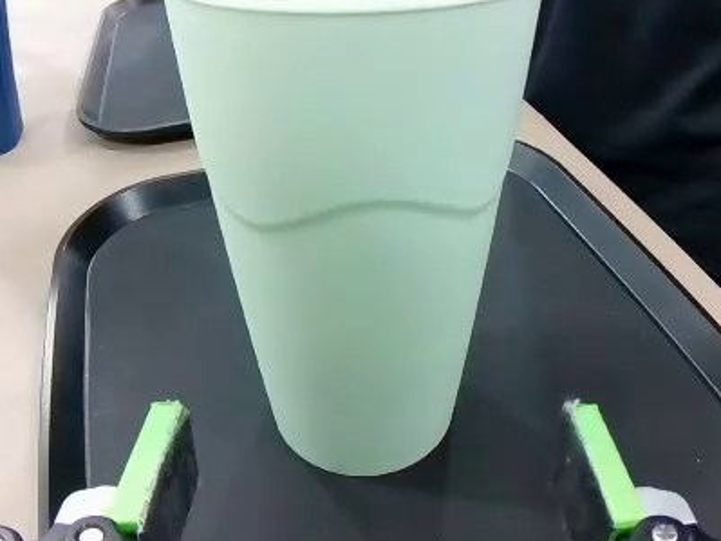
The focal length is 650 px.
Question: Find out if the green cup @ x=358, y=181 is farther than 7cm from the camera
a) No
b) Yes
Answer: b

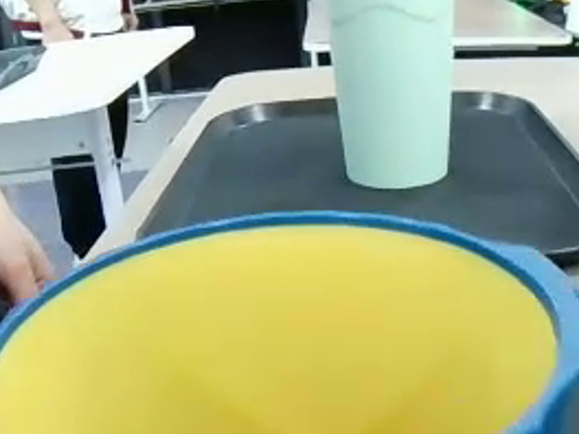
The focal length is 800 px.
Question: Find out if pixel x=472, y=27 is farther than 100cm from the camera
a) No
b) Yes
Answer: b

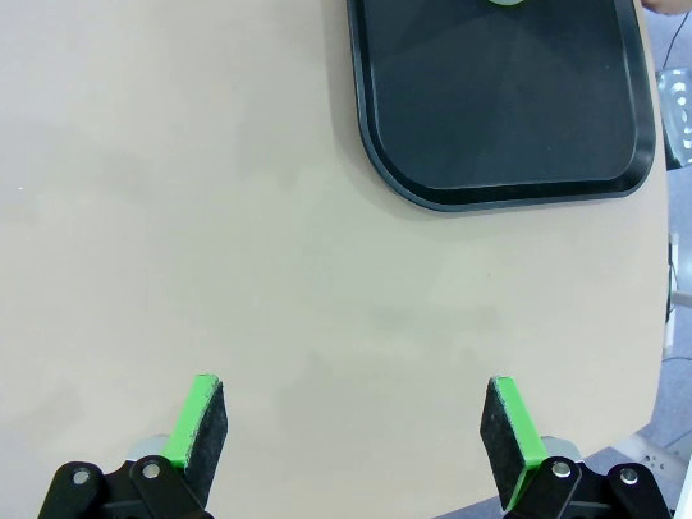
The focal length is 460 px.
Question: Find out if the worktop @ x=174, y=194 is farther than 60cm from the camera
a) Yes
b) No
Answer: b

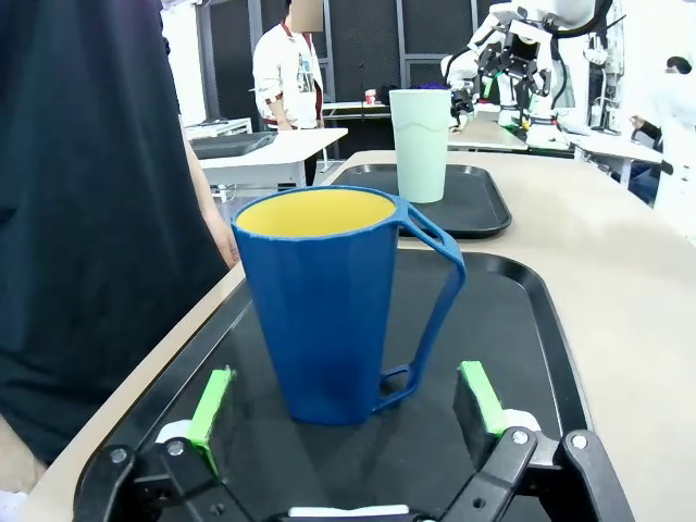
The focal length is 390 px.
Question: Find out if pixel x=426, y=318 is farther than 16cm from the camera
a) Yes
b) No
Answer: a

